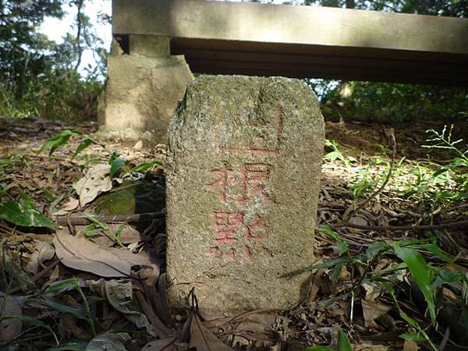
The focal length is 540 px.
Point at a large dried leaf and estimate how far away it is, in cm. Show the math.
Position in the image: (96, 257)
Edge pixels: (54, 245), (152, 266)
Apparent size = √((152 − 54)² + (266 − 245)²) = 100 px
Physical size ≈ 10.1 cm
Depth = focal length × physical size / apparent size = 540 × 10.1 / 100 = 54.5 cm
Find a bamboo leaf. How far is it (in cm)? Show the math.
Position in the image: (419, 274)
Edge pixels: (398, 242), (435, 323)
Apparent size = √((435 − 398)² + (323 − 242)²) = 89 px
Physical size ≈ 7.2 cm
Depth = focal length × physical size / apparent size = 540 × 7.2 / 89 = 43.7 cm
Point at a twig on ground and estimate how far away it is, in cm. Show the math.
Position in the image: (110, 218)
Edge pixels: (56, 221), (164, 216)
Apparent size = √((164 − 56)² + (221 − 216)²) = 108 px
Physical size ≈ 12.0 cm
Depth = focal length × physical size / apparent size = 540 × 12.0 / 108 = 60.0 cm
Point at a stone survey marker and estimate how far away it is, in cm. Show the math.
Position in the image: (242, 193)
Edge pixels: (230, 312), (253, 78)
Apparent size = √((253 − 230)² + (312 − 78)²) = 235 px
Physical size ≈ 21.4 cm
Depth = focal length × physical size / apparent size = 540 × 21.4 / 235 = 49.2 cm
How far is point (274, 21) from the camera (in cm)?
86.9
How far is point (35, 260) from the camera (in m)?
0.540
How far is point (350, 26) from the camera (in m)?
0.889
